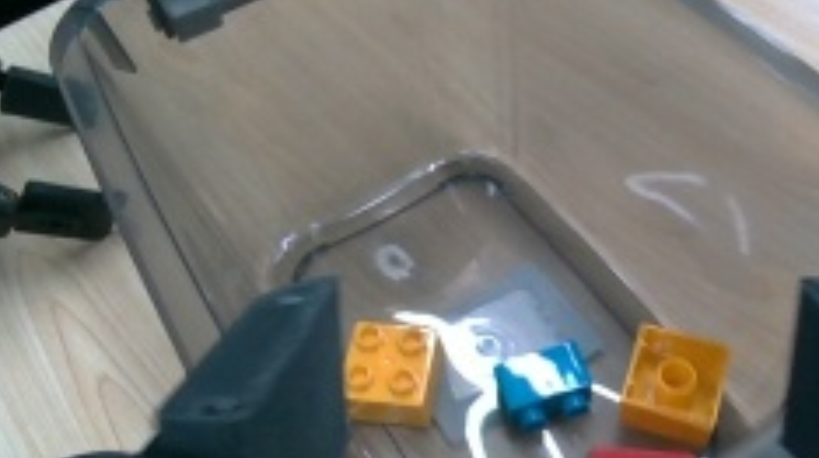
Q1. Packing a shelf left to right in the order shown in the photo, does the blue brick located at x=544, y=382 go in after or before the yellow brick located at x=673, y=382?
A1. before

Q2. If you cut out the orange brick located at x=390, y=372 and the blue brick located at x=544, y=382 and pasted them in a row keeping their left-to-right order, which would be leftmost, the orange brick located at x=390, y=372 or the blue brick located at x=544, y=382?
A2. the orange brick

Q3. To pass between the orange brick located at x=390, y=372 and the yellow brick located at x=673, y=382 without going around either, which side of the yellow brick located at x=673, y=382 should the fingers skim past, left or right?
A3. left

